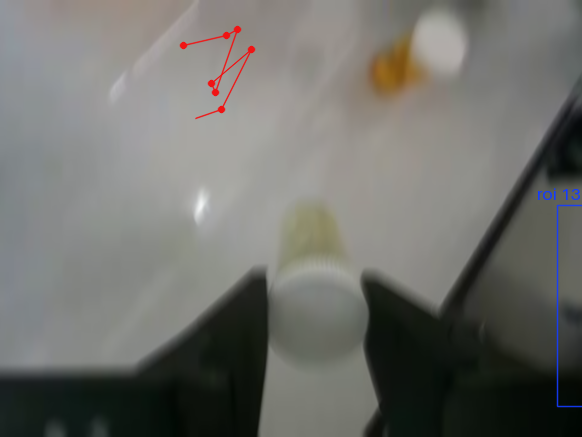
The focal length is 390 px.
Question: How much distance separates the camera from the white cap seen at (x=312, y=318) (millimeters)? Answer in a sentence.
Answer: Relative to the camera, the white cap seen at (x=312, y=318) sits at a depth of 98 millimeters.

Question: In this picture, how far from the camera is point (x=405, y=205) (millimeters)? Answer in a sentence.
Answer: From the lens, point (x=405, y=205) is about 361 millimeters away.

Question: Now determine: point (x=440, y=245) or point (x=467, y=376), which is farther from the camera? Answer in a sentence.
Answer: Comparing how far point (x=440, y=245) and point (x=467, y=376) are from the camera, the farther is point (x=440, y=245).

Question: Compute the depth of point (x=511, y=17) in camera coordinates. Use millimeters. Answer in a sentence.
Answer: The camera sees point (x=511, y=17) at a depth of 406 millimeters.

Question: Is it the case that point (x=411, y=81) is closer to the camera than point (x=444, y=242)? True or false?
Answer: true

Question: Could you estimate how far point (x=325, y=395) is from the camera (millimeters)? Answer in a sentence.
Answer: The distance from the camera to point (x=325, y=395) is 334 millimeters.

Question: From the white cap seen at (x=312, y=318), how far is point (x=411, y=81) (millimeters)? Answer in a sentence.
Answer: The actual distance between the white cap seen at (x=312, y=318) and point (x=411, y=81) is close to 272 millimeters.

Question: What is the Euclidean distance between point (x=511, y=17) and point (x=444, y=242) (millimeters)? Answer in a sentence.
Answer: The distance of point (x=511, y=17) from point (x=444, y=242) is about 242 millimeters.

